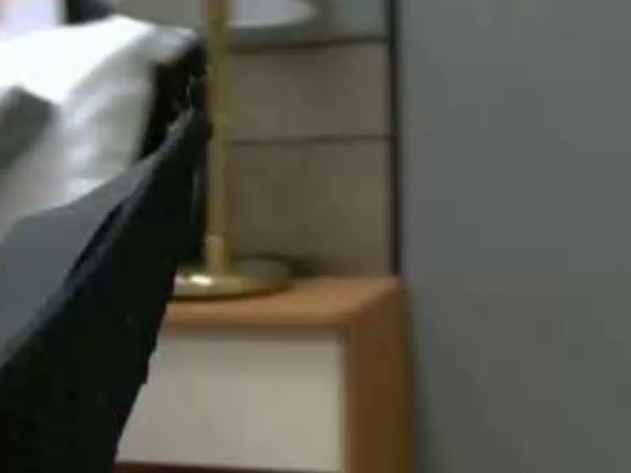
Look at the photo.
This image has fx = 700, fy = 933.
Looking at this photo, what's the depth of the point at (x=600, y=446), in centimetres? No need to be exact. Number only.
111
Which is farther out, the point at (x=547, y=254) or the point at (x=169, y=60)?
point at (x=169, y=60)
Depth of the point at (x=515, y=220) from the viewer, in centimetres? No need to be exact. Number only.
113
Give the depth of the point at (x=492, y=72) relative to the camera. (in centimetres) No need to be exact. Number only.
113
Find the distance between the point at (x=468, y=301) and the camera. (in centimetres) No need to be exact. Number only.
118
